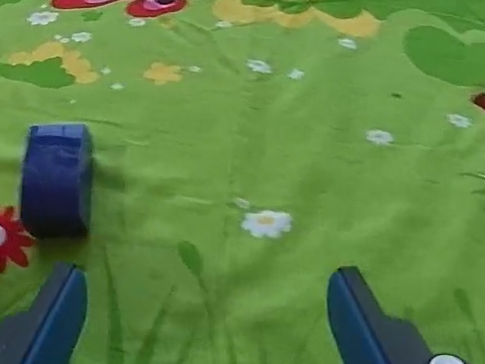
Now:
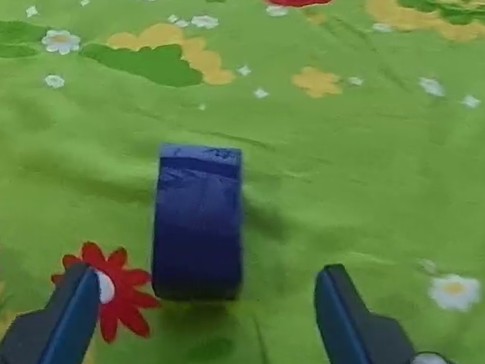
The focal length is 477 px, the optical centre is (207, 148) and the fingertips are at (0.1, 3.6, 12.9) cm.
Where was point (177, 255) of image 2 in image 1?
[36, 205]
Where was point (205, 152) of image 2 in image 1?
[58, 130]
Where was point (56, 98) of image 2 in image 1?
out of view
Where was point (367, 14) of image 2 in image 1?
[213, 15]
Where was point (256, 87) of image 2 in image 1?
[114, 82]
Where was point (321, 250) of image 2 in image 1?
[154, 196]
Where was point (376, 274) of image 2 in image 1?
[198, 212]
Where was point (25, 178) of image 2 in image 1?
out of view
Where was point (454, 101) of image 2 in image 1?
[279, 75]
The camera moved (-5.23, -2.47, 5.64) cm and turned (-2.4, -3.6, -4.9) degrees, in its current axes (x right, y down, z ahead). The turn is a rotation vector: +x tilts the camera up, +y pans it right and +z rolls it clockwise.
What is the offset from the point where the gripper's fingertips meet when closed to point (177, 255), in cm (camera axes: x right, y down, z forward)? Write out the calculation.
In image 1: (36, 205)
Lens distortion: too large to triangulate
Depth by eye: about 14.1 cm
Right of the camera = (x - centre x) * depth / focal length = (177 - 207) * 14.1 / 477 = -0.9 cm
Down from the camera = (y - centre y) * depth / focal length = (255 - 148) * 14.1 / 477 = 3.2 cm
Offset = (right, down, depth) - fingertips = (-0.9, 3.2, 14.1) - (0.1, 3.6, 12.9) = (-1.0, -0.4, 1.2) cm
Would closing now pinch that exact spot? maybe
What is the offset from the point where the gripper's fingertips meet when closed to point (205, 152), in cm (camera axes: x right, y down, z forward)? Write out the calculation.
In image 1: (58, 130)
Lens distortion: small
Corrected for the turn = (58, 130) rotated by (2.4, 3.6, 4.9) degrees = (93, 99)
Parallax in x = 93 - 205 = -112 px
Pixels from centre = 93 - 207 = -114 px
Depth = (focal length * move right - pixels from centre * move ahead) / parallax = (477 * (-5.23) - (-114) * 5.64) / (-112) = (-2494.71 - (-642.96)) / (-112) = -1851.75 / (-112) = 16.5 cm
Right of the camera = (x - centre x) * depth / focal length = (205 - 207) * 16.5 / 477 = -0.1 cm
Down from the camera = (y - centre y) * depth / focal length = (152 - 148) * 16.5 / 477 = 0.1 cm
Offset = (right, down, depth) - fingertips = (-0.1, 0.1, 16.5) - (0.1, 3.6, 12.9) = (-0.2, -3.5, 3.6) cm
Would closing now pinch that exact spot? no
